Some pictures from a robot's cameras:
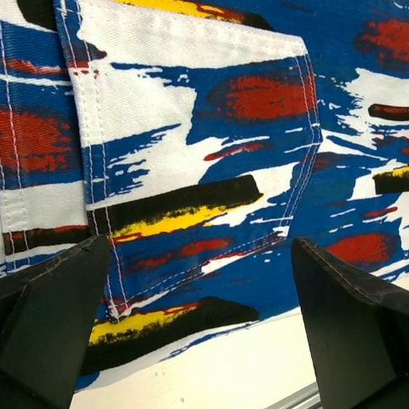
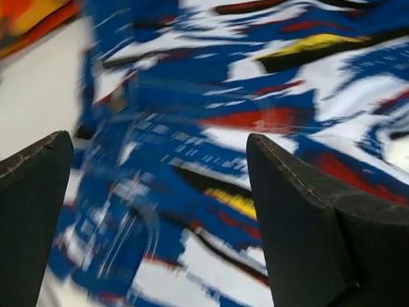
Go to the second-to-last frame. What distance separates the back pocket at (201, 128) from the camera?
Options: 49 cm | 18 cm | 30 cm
18 cm
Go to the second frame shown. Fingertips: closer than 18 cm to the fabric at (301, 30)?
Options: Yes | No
No
